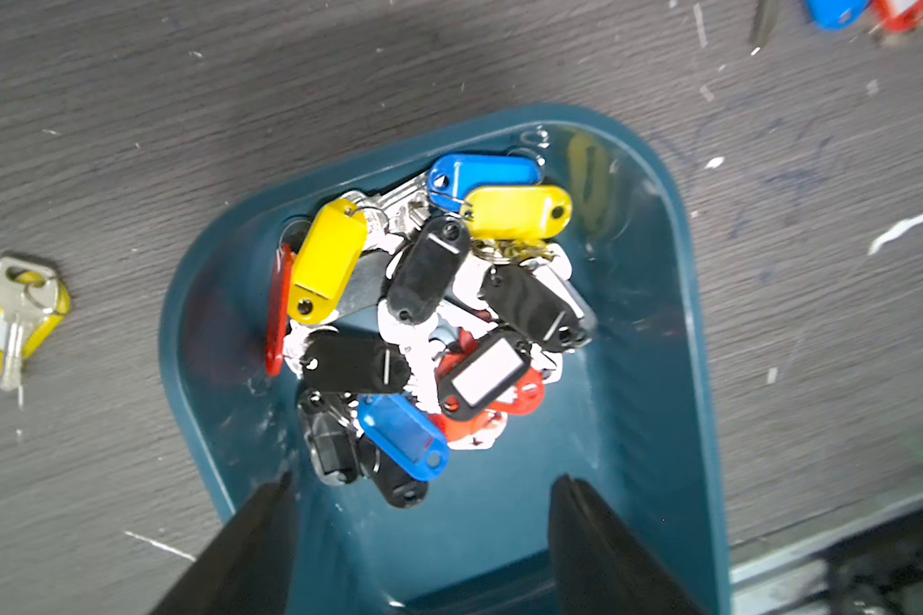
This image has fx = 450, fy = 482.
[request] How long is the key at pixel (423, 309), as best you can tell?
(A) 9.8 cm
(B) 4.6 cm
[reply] (B) 4.6 cm
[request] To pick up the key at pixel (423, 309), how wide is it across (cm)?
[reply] 2.2 cm
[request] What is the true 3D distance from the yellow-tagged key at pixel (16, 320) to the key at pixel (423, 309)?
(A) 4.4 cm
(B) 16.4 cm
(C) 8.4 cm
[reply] (B) 16.4 cm
